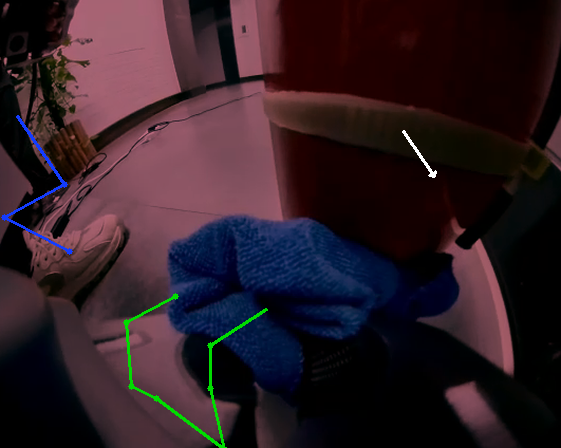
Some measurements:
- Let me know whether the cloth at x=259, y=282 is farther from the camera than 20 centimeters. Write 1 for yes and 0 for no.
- 0
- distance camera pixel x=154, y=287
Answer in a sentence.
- Pixel x=154, y=287 has a depth from the camera of 16.6 centimeters.
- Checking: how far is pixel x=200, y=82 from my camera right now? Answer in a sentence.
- The depth of pixel x=200, y=82 is 207.0 centimeters.
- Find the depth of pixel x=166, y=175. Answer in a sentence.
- Pixel x=166, y=175 has a depth from the camera of 34.5 centimeters.
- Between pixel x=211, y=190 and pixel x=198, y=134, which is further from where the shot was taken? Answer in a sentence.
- Measured from the camera, the farther of pixel x=198, y=134 and pixel x=211, y=190 is pixel x=198, y=134.
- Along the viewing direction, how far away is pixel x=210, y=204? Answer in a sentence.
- The z-distance from the camera to pixel x=210, y=204 is 25.5 centimeters.
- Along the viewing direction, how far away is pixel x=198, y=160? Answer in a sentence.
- The camera depth at pixel x=198, y=160 is 37.6 centimeters.
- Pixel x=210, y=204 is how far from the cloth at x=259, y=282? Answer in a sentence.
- The straight-line distance between the cloth at x=259, y=282 and pixel x=210, y=204 is 22.4 centimeters.
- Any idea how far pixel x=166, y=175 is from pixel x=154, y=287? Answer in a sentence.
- The distance separating pixel x=166, y=175 and pixel x=154, y=287 is roughly 29.6 centimeters.
